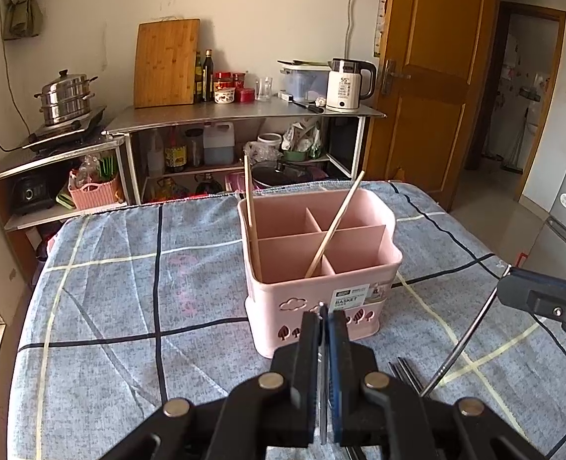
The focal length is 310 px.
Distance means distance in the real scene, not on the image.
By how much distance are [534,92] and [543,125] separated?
135.1 centimetres

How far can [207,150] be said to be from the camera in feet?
4.842

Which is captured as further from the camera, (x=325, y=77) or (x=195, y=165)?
(x=195, y=165)

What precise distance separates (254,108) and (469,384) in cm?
125.7

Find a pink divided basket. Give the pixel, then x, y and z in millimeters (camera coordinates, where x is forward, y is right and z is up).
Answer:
[271, 297], at (258, -10, -58)

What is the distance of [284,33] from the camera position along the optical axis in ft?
4.472

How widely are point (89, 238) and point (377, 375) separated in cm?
53.6

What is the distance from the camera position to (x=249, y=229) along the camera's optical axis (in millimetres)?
270

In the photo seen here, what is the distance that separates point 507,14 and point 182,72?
3.198 m

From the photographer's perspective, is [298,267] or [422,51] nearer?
[298,267]

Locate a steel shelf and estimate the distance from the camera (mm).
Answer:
(246, 115), 1137 mm

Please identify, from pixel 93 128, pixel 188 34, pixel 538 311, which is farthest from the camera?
pixel 188 34

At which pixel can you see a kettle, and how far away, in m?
(348,86), 1.176 m

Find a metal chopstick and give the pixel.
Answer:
[462,339]

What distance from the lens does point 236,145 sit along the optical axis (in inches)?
61.45

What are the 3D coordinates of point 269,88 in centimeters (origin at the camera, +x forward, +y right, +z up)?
(142.7, -8.2, 71.2)

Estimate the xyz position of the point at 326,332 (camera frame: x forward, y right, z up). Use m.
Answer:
(0.116, 0.017, -0.041)

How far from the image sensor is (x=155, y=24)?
1.135 metres

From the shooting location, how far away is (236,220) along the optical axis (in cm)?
51.5

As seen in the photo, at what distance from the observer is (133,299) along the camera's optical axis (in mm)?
359

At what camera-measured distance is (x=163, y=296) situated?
14.44 inches

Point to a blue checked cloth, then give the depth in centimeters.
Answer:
(126,288), 37.7 centimeters
